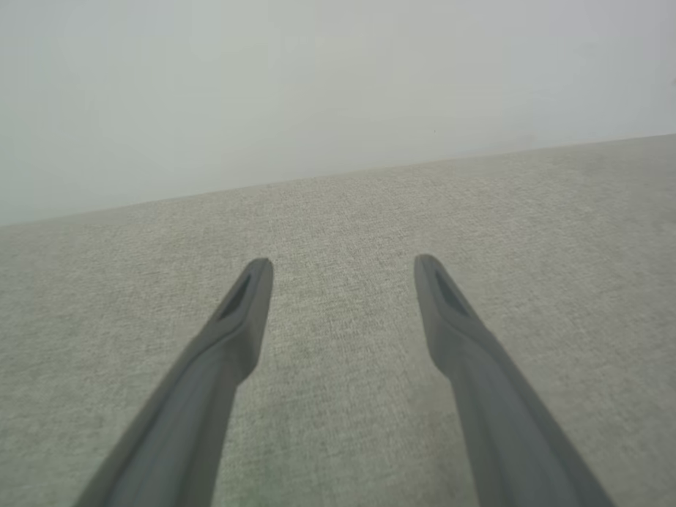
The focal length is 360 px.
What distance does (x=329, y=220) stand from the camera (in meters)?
0.239

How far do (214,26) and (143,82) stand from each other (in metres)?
0.106

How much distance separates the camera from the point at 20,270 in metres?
0.219

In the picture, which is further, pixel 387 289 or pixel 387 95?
pixel 387 95

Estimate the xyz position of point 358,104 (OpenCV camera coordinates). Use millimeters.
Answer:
(28, -198, 468)

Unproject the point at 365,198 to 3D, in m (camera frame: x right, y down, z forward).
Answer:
(0.021, -0.040, 0.264)

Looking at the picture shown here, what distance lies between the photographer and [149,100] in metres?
0.429

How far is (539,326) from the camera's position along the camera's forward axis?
15.0 cm

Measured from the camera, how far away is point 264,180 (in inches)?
19.95

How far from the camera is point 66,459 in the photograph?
0.399 ft

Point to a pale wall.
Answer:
(332, 78)

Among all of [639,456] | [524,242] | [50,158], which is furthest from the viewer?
[50,158]

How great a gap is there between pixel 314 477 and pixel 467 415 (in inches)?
2.55

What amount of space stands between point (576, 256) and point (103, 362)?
234mm

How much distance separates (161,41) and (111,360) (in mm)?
384

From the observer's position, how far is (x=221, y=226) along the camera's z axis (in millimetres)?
245

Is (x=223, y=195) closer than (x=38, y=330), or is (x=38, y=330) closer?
(x=38, y=330)

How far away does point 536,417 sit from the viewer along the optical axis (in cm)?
5.9
